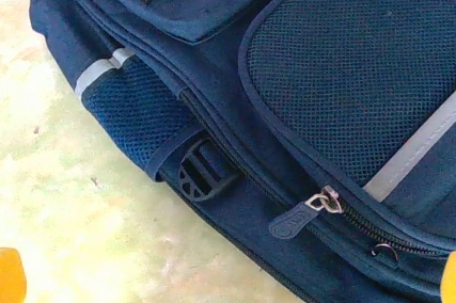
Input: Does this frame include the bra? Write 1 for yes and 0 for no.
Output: 0
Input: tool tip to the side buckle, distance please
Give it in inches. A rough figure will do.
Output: 6 inches
